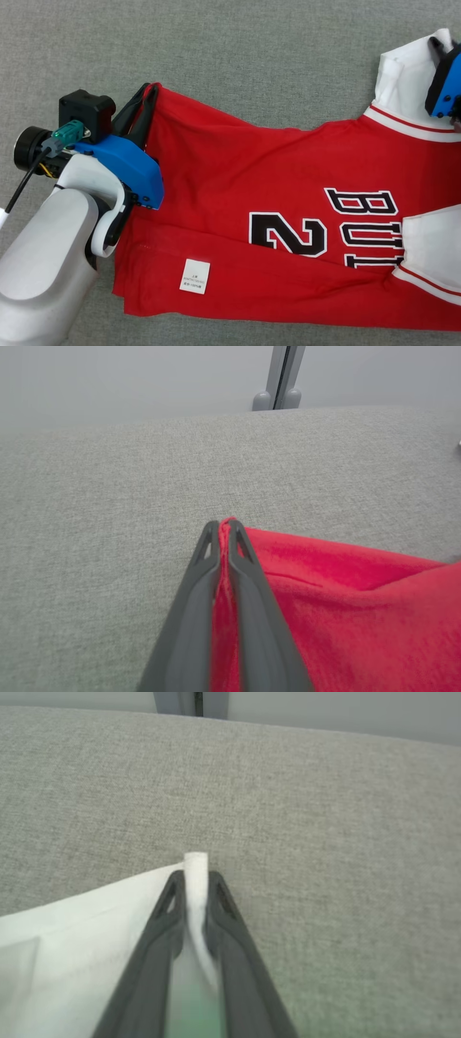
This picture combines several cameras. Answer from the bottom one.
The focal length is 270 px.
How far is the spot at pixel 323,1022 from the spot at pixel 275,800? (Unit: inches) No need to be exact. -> That's roughly 4in.
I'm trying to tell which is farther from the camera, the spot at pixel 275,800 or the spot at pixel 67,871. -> Farther: the spot at pixel 275,800
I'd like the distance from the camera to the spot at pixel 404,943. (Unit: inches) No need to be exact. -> 5in from the camera.
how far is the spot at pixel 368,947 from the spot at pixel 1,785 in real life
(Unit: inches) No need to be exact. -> Roughly 8in in a straight line.
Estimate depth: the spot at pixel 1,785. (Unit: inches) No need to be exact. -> About 5in from the camera.
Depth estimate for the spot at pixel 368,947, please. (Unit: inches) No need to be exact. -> Roughly 4in.
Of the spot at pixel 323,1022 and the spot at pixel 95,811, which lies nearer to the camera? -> I'd say the spot at pixel 323,1022.
